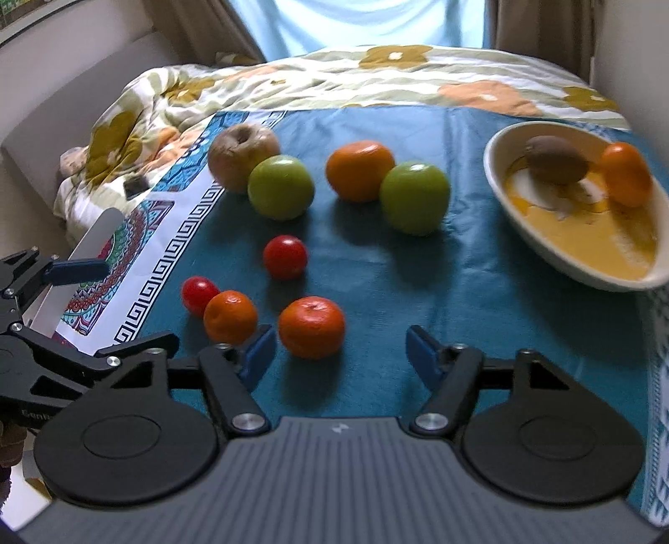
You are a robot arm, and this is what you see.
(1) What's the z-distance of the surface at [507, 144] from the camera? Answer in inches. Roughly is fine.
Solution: 10
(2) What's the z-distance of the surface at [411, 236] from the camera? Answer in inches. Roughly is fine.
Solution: 9
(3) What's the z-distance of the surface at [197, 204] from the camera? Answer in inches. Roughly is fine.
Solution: 12
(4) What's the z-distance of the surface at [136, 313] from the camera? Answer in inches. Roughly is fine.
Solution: 9
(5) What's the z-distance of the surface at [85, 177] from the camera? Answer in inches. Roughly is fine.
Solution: 33
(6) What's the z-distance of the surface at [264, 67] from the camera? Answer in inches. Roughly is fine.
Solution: 44
